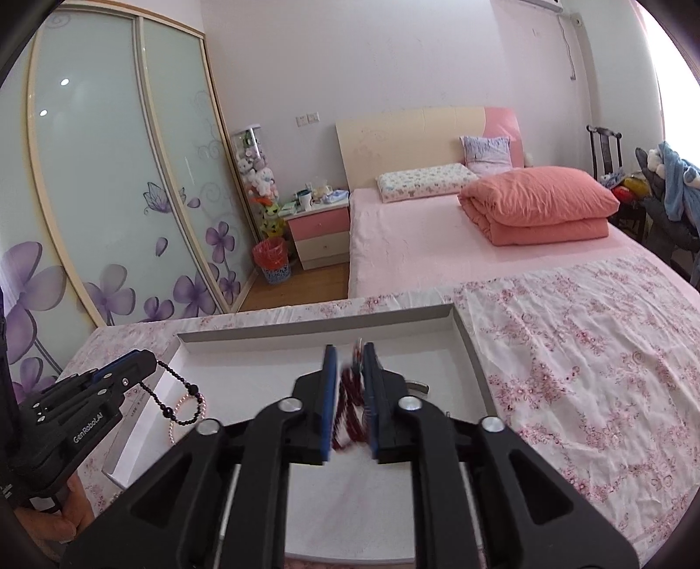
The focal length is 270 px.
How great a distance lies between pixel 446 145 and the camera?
175.5 cm

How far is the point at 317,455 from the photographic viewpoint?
62 mm

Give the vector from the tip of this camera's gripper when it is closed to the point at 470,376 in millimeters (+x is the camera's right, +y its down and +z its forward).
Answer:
(95, 37, 63)

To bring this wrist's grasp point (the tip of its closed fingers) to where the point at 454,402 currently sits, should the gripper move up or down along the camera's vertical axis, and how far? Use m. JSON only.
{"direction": "down", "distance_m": 0.056}

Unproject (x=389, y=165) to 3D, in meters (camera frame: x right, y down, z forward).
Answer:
(0.296, -0.885, 1.869)

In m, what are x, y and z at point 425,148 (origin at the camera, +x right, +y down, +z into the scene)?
(0.571, -1.017, 1.782)

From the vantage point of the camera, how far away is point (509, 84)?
1.474 meters

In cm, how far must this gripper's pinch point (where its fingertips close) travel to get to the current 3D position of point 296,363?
14.4

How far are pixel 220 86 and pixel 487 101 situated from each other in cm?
216.6

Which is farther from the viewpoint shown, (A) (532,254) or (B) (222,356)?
(A) (532,254)

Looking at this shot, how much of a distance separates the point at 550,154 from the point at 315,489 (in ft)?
9.148

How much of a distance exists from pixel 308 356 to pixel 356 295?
64.5 cm

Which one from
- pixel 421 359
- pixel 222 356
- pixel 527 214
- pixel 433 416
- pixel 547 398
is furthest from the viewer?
pixel 527 214

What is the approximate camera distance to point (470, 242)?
3.358ft

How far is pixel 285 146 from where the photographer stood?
1.884 metres

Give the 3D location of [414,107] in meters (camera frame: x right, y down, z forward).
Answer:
(0.494, -1.338, 1.693)

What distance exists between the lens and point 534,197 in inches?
32.16

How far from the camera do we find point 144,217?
1.025 m

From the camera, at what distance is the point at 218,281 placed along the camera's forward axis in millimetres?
1609

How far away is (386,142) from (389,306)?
1837 millimetres

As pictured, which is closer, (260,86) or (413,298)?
(413,298)

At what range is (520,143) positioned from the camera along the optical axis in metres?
1.638

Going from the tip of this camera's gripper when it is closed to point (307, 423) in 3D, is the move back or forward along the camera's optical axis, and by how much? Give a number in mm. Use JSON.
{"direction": "back", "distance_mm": 58}

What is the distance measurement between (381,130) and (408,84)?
0.460 metres

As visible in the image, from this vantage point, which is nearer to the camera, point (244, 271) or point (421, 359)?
point (421, 359)

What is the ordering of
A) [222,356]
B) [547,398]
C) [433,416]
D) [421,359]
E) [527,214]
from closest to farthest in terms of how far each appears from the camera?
[433,416] → [547,398] → [421,359] → [222,356] → [527,214]

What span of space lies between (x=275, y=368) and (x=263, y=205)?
1.918 metres
